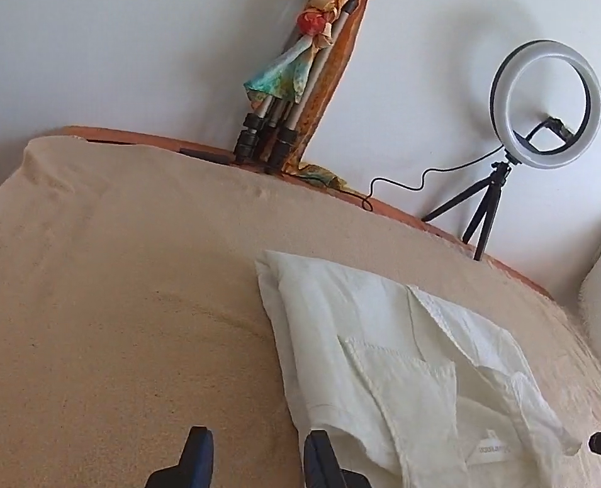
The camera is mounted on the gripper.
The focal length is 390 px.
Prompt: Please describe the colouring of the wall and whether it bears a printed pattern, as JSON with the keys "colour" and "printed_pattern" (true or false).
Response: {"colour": "white", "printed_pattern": false}

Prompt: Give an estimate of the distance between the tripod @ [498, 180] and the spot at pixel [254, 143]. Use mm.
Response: Around 455 mm

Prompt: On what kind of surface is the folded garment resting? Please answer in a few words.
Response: A beige, fabric-covered surface

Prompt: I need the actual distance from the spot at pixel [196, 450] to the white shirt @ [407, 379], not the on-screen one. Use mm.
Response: Around 179 mm

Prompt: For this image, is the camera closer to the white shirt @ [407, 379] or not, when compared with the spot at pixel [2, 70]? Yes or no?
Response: Yes

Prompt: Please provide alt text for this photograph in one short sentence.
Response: A folded white garment lies before a gripper, with a ring light on a small black tripod in the background.

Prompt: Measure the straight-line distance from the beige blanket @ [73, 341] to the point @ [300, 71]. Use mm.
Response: Around 430 mm

